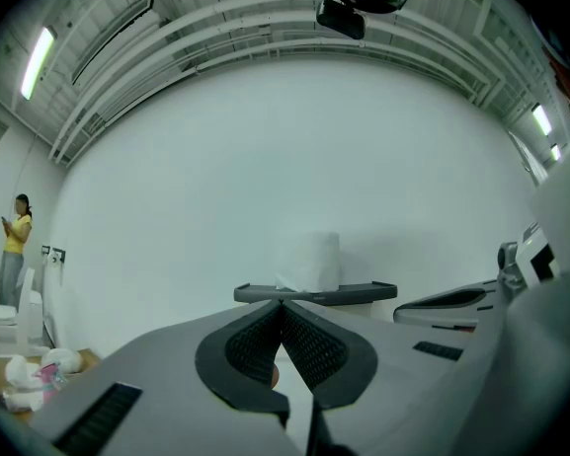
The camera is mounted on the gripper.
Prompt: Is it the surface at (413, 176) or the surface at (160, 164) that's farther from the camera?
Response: surface at (160, 164)

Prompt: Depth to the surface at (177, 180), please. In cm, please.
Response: 47.4

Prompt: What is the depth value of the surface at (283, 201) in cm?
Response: 40.1

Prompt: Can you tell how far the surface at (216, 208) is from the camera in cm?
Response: 41.5

